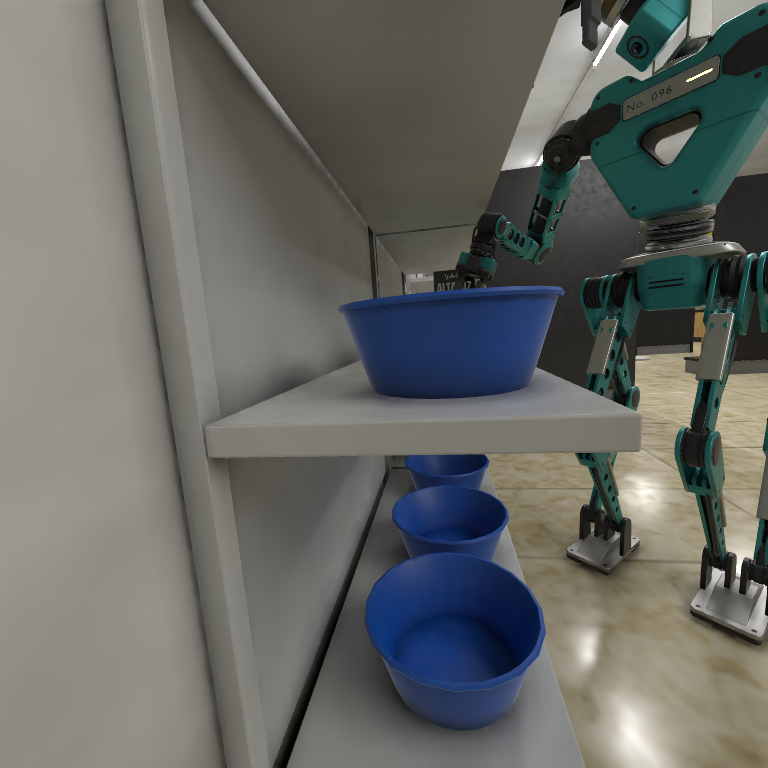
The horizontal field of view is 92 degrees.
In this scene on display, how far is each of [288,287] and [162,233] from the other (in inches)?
10.27

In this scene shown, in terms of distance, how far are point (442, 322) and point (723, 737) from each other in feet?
2.68

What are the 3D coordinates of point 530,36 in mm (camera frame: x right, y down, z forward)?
(167, -396, 417)

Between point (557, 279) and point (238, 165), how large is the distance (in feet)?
8.49

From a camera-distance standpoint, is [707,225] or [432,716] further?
[707,225]

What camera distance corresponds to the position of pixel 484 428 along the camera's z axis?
28.2cm

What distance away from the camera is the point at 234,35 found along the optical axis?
38.7cm

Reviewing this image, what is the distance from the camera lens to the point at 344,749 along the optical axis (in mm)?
455

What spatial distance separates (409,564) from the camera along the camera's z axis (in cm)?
65.2

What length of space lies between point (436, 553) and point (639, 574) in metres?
0.66

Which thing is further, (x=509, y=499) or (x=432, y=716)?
(x=509, y=499)

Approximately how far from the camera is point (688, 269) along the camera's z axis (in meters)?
0.76

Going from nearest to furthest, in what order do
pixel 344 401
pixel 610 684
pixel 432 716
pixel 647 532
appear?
pixel 344 401, pixel 432 716, pixel 610 684, pixel 647 532

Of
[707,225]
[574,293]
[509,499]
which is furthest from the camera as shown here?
[574,293]

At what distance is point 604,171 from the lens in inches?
32.69

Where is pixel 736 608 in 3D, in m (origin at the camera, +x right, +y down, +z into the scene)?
(0.748, 0.476, 0.777)

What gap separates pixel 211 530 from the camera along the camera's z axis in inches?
13.13

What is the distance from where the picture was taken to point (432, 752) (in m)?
0.45

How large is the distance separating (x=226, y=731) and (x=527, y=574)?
0.83 m

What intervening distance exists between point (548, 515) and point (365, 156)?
1.21 meters

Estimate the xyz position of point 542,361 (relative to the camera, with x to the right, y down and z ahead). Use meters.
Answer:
(1.153, -0.164, 2.664)

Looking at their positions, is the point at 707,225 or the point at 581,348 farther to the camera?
the point at 581,348

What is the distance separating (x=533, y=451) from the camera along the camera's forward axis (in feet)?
0.91
